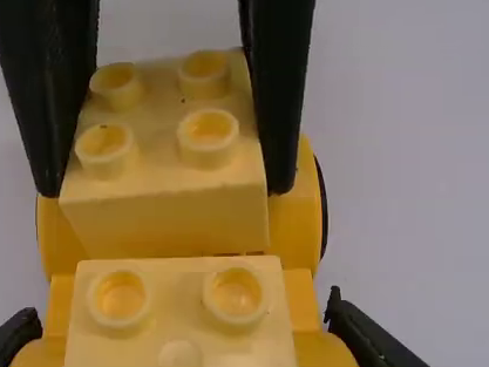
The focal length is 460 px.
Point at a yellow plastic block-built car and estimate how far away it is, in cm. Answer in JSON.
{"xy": [184, 217], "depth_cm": 7.2}
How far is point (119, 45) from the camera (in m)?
0.164
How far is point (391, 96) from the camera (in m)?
0.146
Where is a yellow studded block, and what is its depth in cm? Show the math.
Location: (181, 347)
Opposite edges: (66, 348), (293, 348)
Span in pixels = 293 - 66 = 227 px
True span: about 3.1 cm
Depth = focal length * true span / span in pixels = 460 * 3.1 / 227 = 6.3 cm
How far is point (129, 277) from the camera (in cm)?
6.8
